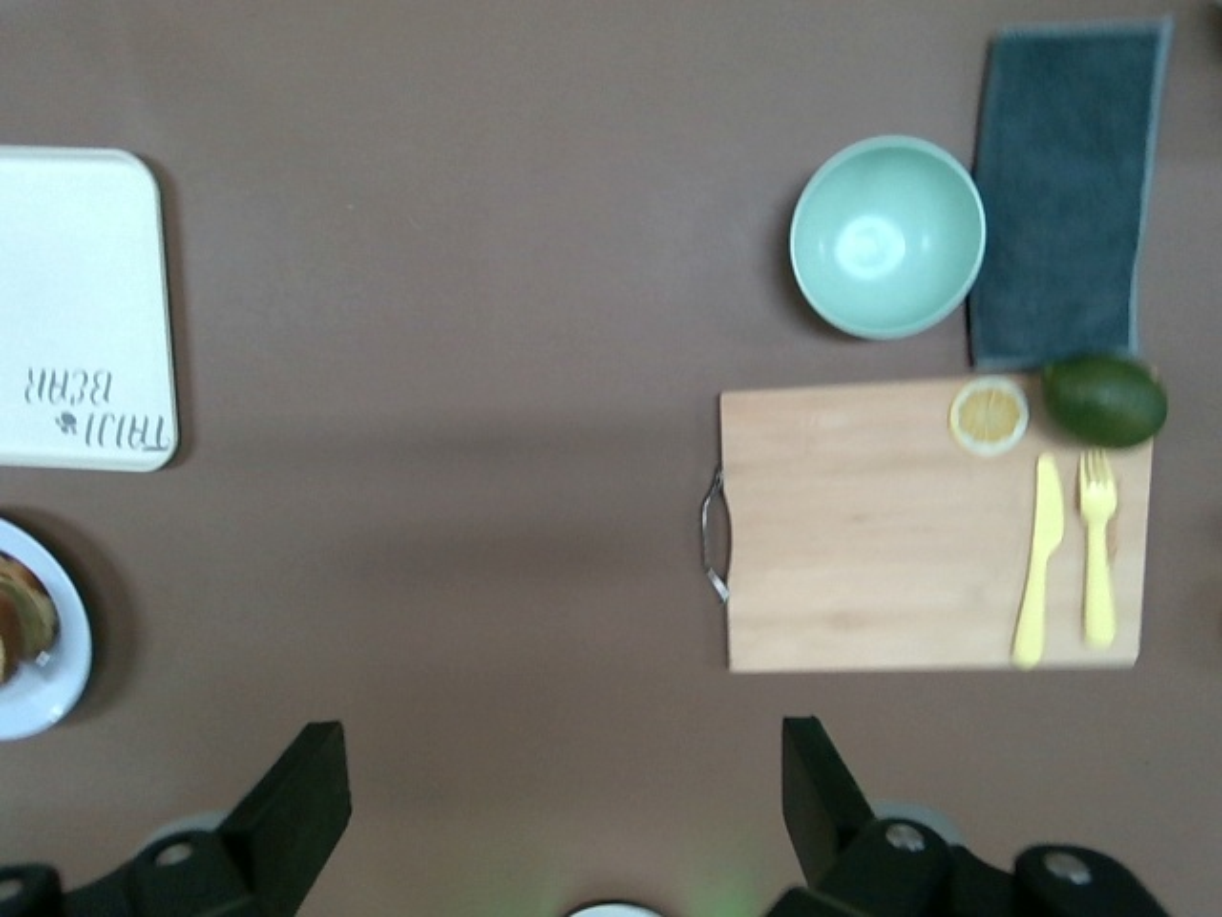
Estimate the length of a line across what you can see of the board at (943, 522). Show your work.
Actual size ≈ 32.6 cm
Edges: (729, 525), (1145, 520)
Apparent size = √((1145 − 729)² + (525 − 520)²) = 416 px
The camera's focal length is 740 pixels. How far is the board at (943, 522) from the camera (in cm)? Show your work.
Depth = focal length × actual size ÷ apparent size = 740 × 32.6 ÷ 416 = 58.0 cm
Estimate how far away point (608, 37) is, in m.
0.554
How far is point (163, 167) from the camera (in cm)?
60.2
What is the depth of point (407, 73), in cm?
57.1
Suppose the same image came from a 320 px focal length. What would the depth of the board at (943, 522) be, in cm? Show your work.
Depth = focal length × actual size ÷ apparent size = 320 × 32.6 ÷ 416 = 25.1 cm
